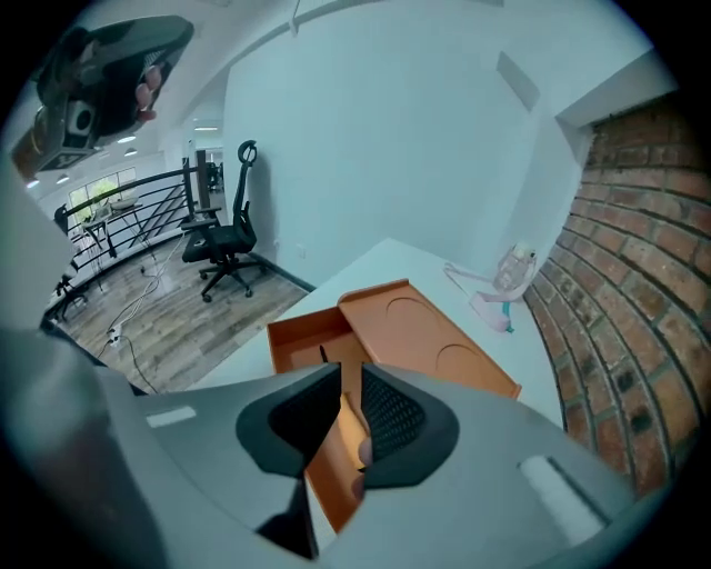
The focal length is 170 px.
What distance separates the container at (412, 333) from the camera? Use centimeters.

Approx. 21.6cm

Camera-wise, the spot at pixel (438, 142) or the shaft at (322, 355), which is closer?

The shaft at (322, 355)

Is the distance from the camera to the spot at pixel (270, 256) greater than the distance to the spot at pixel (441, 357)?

Yes

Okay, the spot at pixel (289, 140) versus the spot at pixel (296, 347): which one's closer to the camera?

The spot at pixel (296, 347)

